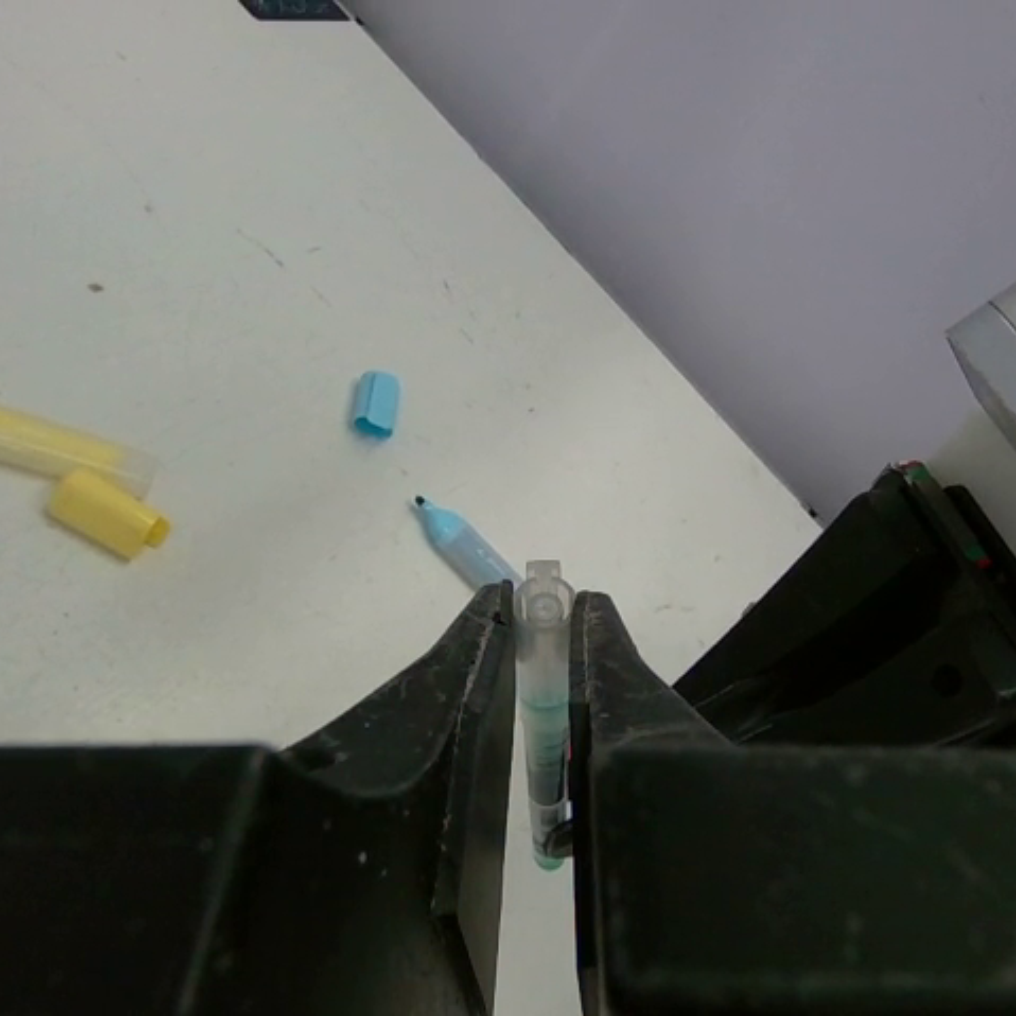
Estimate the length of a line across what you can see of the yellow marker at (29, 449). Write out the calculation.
True size: about 2.2 cm
Endpoints: (24, 467), (39, 419)
Apparent size = sqrt((39 - 24)^2 + (467 - 419)^2) = 50 px
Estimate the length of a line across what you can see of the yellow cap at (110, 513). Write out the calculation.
True size: about 2.4 cm
Endpoints: (95, 540), (123, 490)
Apparent size = sqrt((123 - 95)^2 + (540 - 490)^2) = 57 px
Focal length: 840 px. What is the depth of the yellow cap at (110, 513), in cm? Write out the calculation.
Depth = focal length * true size / apparent size = 840 * 2.4 / 57 = 35.4 cm
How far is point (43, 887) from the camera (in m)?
0.03
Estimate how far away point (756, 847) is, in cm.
3.2
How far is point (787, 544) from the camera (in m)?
0.69
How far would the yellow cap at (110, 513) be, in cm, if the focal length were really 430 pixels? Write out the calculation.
Depth = focal length * true size / apparent size = 430 * 2.4 / 57 = 18.1 cm
